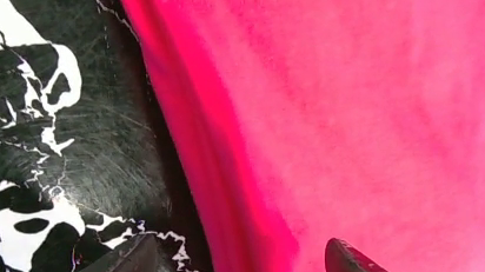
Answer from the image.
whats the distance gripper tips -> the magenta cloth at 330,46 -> 9.2 centimeters
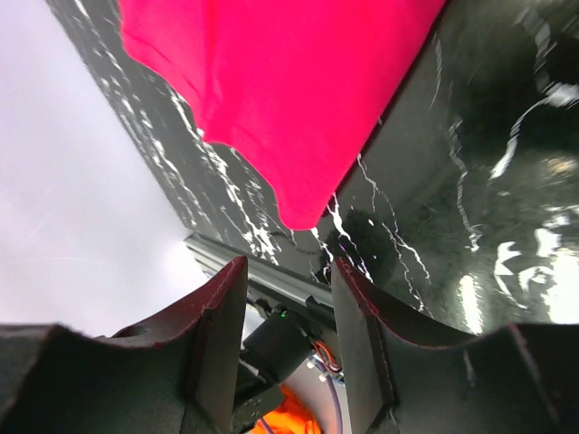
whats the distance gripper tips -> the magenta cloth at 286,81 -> 10.7 centimeters
